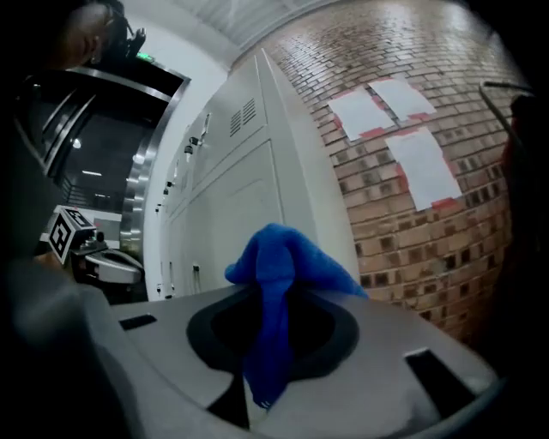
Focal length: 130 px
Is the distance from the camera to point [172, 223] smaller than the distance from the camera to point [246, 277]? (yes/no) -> No
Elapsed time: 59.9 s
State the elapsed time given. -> 59.9 s
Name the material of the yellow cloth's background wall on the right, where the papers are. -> It's brick, but the cloth is blue.
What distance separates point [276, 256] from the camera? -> 9.0 cm
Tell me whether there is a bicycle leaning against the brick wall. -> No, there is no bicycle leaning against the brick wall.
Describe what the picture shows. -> A fisheye view shows a blue cloth at a dark-edged gripper, with pale lockers behind it and a brick wall with white sheets of paper on the right.
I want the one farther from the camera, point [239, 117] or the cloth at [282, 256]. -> Point [239, 117]
